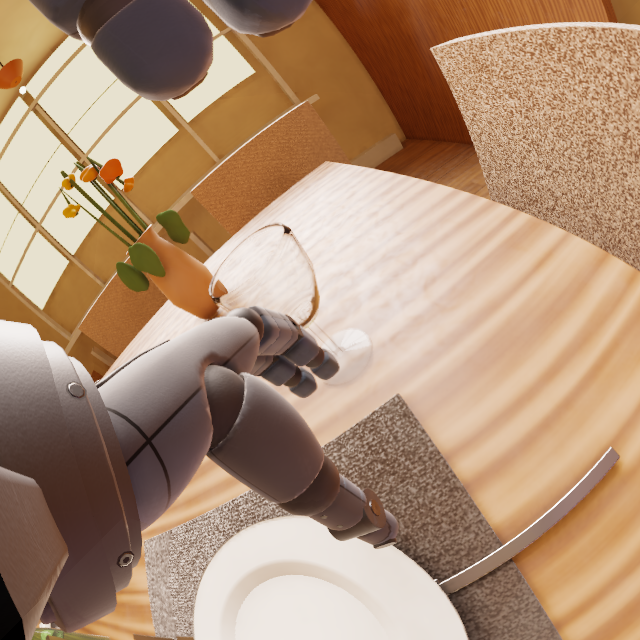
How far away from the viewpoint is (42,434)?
2.3cm

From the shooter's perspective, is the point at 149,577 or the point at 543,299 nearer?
the point at 543,299

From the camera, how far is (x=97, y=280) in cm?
219.4

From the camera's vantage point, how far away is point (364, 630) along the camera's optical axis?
121 mm

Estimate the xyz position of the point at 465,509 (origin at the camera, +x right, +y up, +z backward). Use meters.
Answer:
(0.102, -0.132, -0.155)

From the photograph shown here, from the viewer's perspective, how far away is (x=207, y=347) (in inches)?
3.01

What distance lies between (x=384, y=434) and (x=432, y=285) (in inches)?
6.65

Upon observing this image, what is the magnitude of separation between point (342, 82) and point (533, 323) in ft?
9.58

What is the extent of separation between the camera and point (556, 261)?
22.0 centimetres

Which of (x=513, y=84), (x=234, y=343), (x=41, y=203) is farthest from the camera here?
(x=41, y=203)

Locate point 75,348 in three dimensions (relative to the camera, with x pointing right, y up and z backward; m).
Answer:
(-2.884, -0.336, -2.561)

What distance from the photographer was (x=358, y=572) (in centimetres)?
15.2

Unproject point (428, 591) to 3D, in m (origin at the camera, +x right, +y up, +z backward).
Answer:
(0.070, -0.174, -0.118)

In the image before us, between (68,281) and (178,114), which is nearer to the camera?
(178,114)

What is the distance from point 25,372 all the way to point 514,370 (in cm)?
26.7

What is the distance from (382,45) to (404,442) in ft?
9.07

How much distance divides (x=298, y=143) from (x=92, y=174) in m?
0.73

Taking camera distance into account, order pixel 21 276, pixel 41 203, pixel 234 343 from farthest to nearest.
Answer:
pixel 21 276 > pixel 41 203 > pixel 234 343

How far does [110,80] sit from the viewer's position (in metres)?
1.32

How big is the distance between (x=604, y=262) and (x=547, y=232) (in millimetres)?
78

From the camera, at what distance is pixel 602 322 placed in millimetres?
162

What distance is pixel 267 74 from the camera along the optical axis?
187.0 cm

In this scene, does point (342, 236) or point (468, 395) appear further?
point (342, 236)
